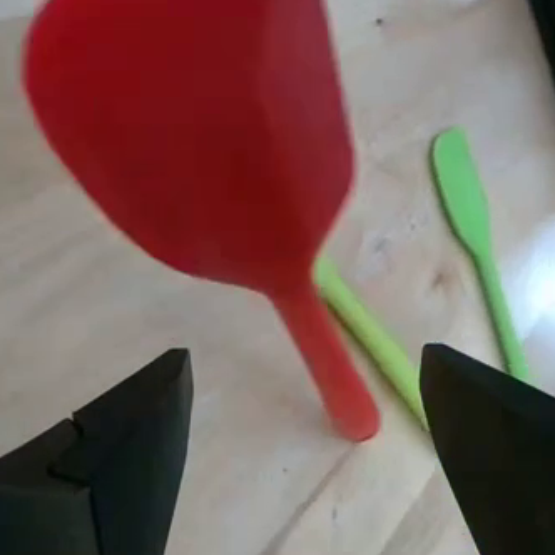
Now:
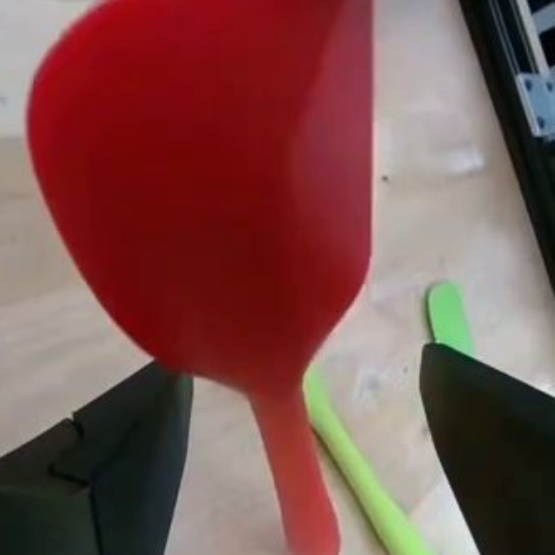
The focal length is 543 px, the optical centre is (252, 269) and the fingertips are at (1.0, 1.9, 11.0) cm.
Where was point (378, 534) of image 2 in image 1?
[394, 385]
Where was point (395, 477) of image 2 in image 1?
[406, 329]
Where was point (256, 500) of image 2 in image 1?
[278, 369]
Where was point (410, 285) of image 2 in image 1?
[413, 139]
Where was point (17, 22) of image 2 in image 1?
out of view
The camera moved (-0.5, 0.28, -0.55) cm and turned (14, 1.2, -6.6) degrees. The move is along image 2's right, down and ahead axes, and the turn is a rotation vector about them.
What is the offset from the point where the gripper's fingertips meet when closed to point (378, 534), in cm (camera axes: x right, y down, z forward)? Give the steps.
Same point in image 1: (394, 385)
Lens distortion: small, but the shift is too small to rely on once the turn is undone
Estimated depth ≈ 22.4 cm
Right of the camera = (x - centre x) · depth / focal length = (378 - 252) · 22.4 / 543 = 5.2 cm
Down from the camera = (y - centre y) · depth / focal length = (534 - 269) · 22.4 / 543 = 10.9 cm
From the fingertips = (right, down, depth) - fingertips = (5.2, 10.9, 22.4) - (1.0, 1.9, 11.0) = (4.2, 9.0, 11.4) cm
Between the fingers? no
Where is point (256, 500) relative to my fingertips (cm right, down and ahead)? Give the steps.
Same point in image 1: (278, 369)
Lens distortion: small, but the shift is too small to rely on once the turn is undone
Estimated depth ≈ 18.6 cm
Right of the camera = (x - centre x) · depth / focal length = (256 - 252) · 18.6 / 543 = 0.1 cm
Down from the camera = (y - centre y) · depth / focal length = (500 - 269) · 18.6 / 543 = 7.9 cm
From the fingertips = (right, down, depth) - fingertips = (0.1, 7.9, 18.6) - (1.0, 1.9, 11.0) = (-0.9, 6.0, 7.6) cm
Between the fingers? no
